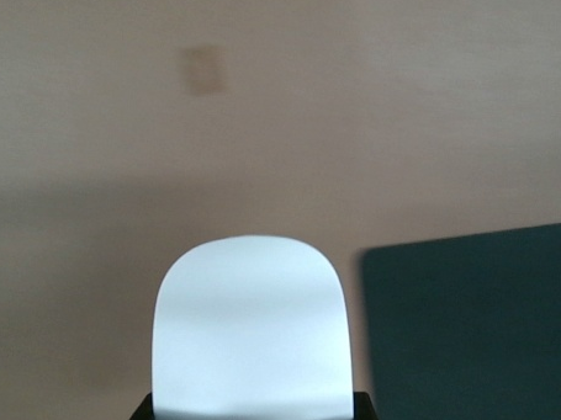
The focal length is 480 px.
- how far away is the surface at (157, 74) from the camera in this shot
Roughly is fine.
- 308 millimetres.
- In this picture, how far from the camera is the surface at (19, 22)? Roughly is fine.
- 302 millimetres.
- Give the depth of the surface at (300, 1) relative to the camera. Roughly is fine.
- 301 millimetres.
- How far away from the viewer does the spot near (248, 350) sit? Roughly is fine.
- 142 millimetres.
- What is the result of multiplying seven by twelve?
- Eighty-four
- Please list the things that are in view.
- A white rounded object, a dark flat panel and a small tan patch are visible on a beige-brown surface.
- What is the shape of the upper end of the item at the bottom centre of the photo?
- Rounded, like an arch
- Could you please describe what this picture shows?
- The picture shows a beige-brown surface with a smooth white object in the foreground, a dark flat panel with a rounded corner at the lower right, and a small tan patch near the top.
